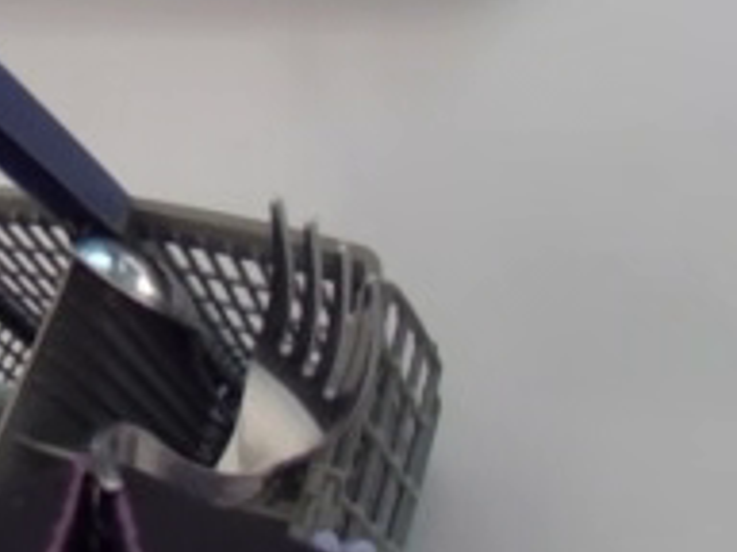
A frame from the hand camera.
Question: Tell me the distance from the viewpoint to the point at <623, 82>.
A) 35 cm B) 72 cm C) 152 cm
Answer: A

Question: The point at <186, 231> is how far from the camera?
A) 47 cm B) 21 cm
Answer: B

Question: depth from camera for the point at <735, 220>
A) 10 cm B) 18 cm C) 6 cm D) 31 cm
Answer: D

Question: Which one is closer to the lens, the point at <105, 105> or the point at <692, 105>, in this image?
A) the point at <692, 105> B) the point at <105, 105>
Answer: A

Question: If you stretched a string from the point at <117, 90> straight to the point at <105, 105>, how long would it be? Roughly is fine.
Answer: 1 cm.

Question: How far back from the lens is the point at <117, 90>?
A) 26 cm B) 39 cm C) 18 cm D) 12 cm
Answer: B

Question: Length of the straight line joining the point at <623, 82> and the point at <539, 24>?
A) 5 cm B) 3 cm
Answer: A

